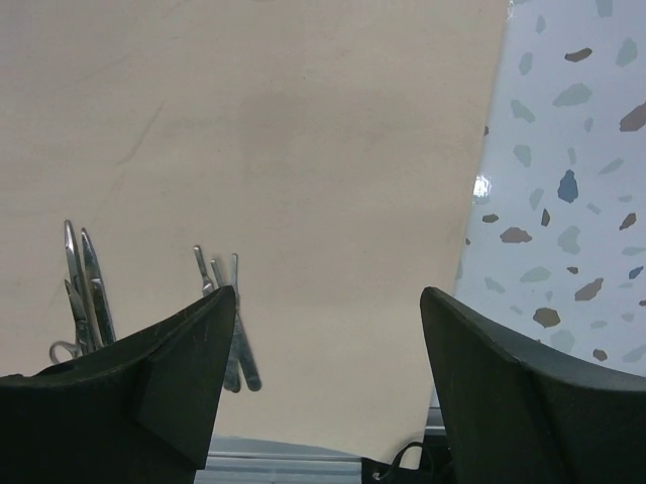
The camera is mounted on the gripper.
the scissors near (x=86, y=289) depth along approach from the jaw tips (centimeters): 8.6
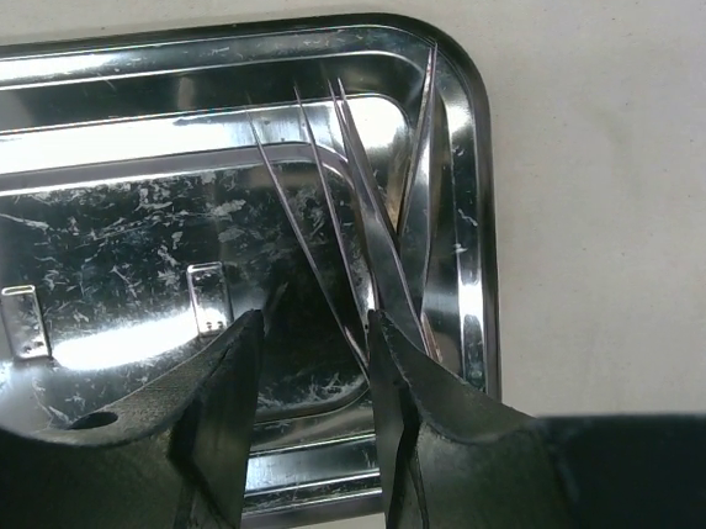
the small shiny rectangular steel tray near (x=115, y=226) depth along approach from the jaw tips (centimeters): 2.3
